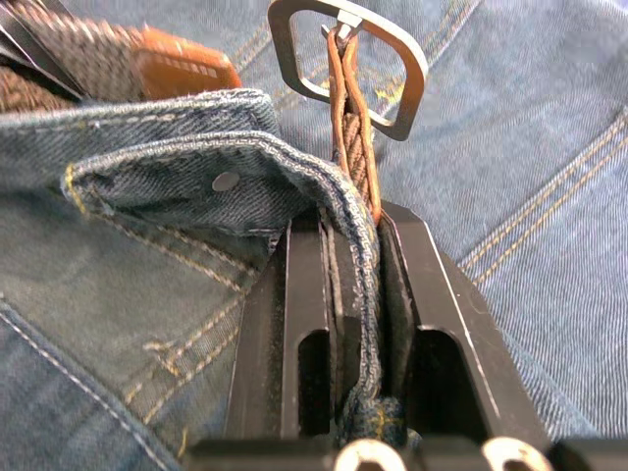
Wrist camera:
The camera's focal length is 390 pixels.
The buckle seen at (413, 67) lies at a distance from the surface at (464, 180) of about 1.9 in.
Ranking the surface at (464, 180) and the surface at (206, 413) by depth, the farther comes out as the surface at (464, 180).
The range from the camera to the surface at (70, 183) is 3.5 in.
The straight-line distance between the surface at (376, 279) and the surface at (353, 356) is 0.5 in.
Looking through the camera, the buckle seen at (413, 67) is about 3.9 in away.
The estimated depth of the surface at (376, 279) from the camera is 2.6 in.
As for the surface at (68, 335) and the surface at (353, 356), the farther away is the surface at (68, 335).
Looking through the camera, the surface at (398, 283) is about 2.5 in away.
